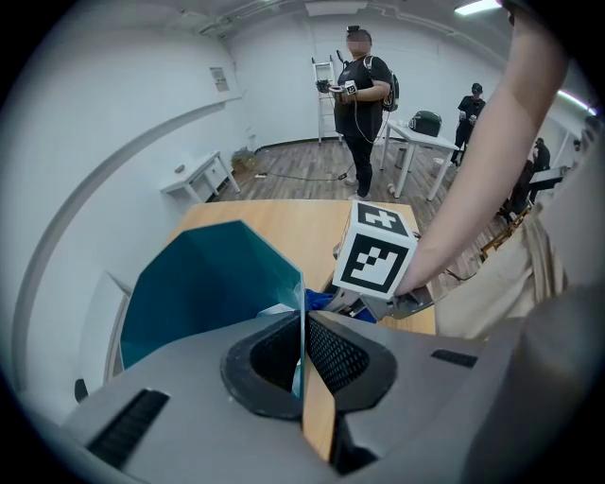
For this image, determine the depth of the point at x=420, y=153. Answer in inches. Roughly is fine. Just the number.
93

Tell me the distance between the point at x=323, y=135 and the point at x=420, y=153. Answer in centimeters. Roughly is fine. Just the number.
233

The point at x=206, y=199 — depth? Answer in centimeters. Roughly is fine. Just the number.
218

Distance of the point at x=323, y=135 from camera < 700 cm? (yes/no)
yes

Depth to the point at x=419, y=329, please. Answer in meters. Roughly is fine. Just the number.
0.28

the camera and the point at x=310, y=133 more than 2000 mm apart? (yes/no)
yes

